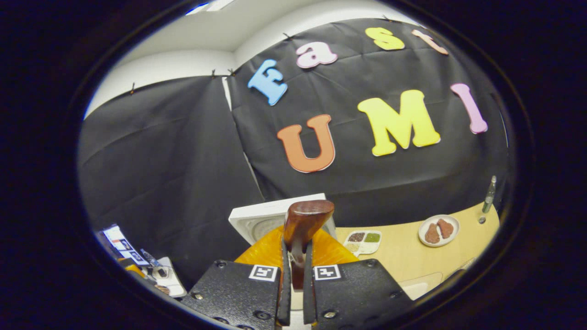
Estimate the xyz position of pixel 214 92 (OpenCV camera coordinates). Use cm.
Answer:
(-56.5, -60.0, 79.1)

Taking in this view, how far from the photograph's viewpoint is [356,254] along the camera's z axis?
0.454 metres

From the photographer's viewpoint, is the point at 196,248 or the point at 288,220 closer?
the point at 288,220

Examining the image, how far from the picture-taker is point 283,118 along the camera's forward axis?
78.0 centimetres

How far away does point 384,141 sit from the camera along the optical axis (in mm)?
580

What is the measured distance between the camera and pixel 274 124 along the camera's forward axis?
2.665ft

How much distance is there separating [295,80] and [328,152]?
490 millimetres

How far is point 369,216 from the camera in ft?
2.185

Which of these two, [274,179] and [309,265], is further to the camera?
[274,179]

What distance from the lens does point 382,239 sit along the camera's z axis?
0.476 metres

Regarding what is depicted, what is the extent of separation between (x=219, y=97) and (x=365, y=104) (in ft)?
2.988

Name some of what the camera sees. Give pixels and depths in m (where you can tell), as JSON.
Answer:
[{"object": "spoon handle", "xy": [303, 219], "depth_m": 0.085}, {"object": "metal post", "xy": [489, 197]}, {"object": "lid", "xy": [261, 220]}]

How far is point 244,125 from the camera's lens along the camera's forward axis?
2.890 feet

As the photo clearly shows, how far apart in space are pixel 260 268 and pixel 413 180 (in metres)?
0.734

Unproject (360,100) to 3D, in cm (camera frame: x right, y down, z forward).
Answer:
(30.9, -36.8, 58.3)

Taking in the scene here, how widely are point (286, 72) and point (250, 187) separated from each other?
2.787 ft

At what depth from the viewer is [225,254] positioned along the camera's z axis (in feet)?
2.826

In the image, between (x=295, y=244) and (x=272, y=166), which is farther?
(x=272, y=166)
